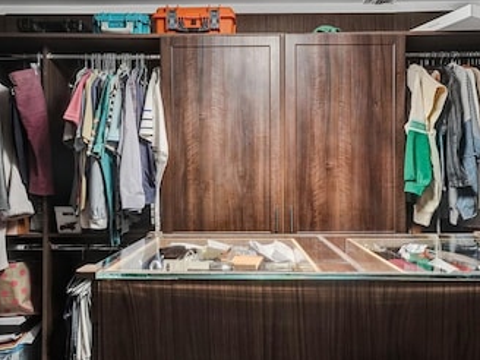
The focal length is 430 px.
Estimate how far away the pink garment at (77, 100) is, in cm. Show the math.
Edge pixels: (85, 69), (73, 124)
Physical size ≈ 28.9 cm
Apparent size = √((85 - 73)² + (124 - 69)²) = 56 px
Depth = focal length · physical size / apparent size = 430 · 28.9 / 56 = 221.9 cm
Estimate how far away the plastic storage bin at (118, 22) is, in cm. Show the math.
Edge pixels: (93, 23), (151, 23)
Physical size ≈ 32.0 cm
Apparent size = 151 - 93 = 58 px
Depth = focal length · physical size / apparent size = 430 · 32.0 / 58 = 237.2 cm
